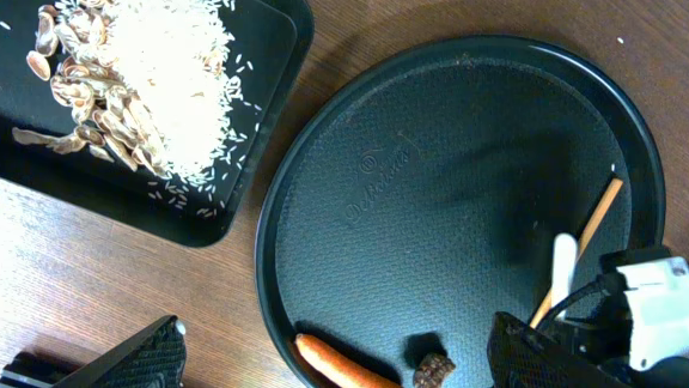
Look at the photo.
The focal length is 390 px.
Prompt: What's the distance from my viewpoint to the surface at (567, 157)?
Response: 33.9 centimetres.

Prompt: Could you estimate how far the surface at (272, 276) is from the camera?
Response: 32.7 centimetres.

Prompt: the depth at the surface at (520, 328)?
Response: 8.2 centimetres.

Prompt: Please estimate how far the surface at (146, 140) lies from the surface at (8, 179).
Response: 8.9 centimetres.

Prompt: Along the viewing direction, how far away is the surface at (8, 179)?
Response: 25.5 centimetres.

